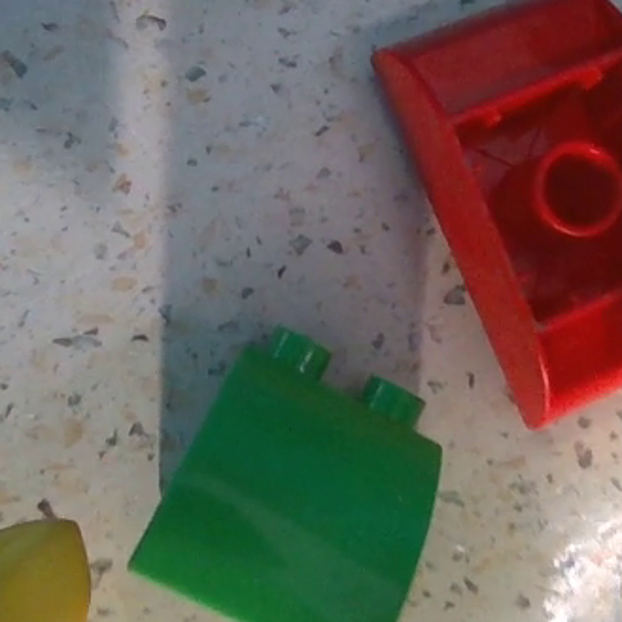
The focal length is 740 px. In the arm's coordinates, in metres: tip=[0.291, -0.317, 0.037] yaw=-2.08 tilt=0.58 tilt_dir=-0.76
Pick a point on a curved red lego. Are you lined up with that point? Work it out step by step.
Curved red lego: pixel (556, 201)
Spot straight below the gripper: (353, 564)
Gap right in the image: about 0.029 m
Gap up in the image: about 0.047 m
Image right, in the arm's axes = (cos(yaw), sin(yaw)) = (cos(-2.08), sin(-2.08)) = (-0.487, -0.873)
Image up, in the arm's axes = (-sin(yaw), cos(yaw)) = (0.873, -0.487)
Move = gap right * image right + gap up * image up = 0.029 * (-0.487, -0.873) + 0.047 * (0.873, -0.487) = (0.027, -0.048) m
Target = tip + move = (0.291, -0.317) + (0.027, -0.048) = (0.318, -0.365) m
Length of the move = sqrt(0.027^2 + (-0.048)^2) = 0.055 m
Lined up (within 0.02 m)? 0.055 >= 0.02, so no
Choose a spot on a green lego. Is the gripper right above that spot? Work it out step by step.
Green lego: pixel (288, 511)
Spot straight below the gripper: (353, 564)
Gap right in the image: about -0.009 m
Gap up in the image: about 0.008 m
Image right, in the arm's axes = (cos(yaw), sin(yaw)) = (cos(-2.08), sin(-2.08)) = (-0.487, -0.873)
Image up, in the arm's axes = (-sin(yaw), cos(yaw)) = (0.873, -0.487)
Move = gap right * image right + gap up * image up = -0.009 * (-0.487, -0.873) + 0.008 * (0.873, -0.487) = (0.011, 0.004) m
Target = tip + move = (0.291, -0.317) + (0.011, 0.004) = (0.302, -0.313) m
Length of the move = sqrt(0.011^2 + 0.004^2) = 0.012 m
Lined up (within 0.02 m)? 0.012 < 0.02, so yes
